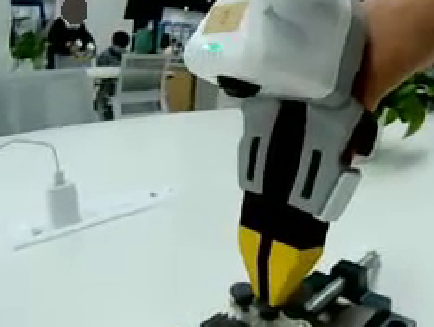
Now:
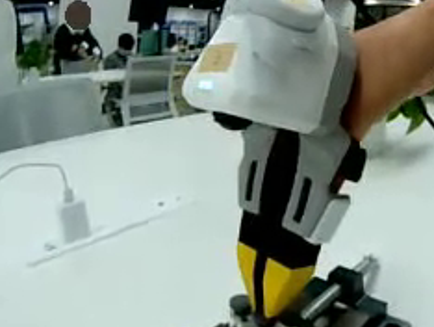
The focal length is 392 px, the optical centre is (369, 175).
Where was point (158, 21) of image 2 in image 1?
[154, 19]
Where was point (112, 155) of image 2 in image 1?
[105, 142]
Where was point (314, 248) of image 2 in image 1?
[323, 226]
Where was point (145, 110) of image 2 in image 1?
[136, 108]
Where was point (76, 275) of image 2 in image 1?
[64, 262]
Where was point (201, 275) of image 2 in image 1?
[194, 269]
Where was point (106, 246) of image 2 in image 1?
[97, 233]
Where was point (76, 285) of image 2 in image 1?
[64, 271]
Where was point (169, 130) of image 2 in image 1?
[162, 123]
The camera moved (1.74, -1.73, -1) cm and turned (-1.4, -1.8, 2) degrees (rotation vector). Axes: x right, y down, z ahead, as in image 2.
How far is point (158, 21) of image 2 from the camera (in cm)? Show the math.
In image 1: (154, 19)
Lens distortion: too large to triangulate
Estimated depth: about 370.0 cm
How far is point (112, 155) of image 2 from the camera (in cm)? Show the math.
In image 1: (105, 142)
Lens distortion: too large to triangulate
Estimated depth: about 75.8 cm
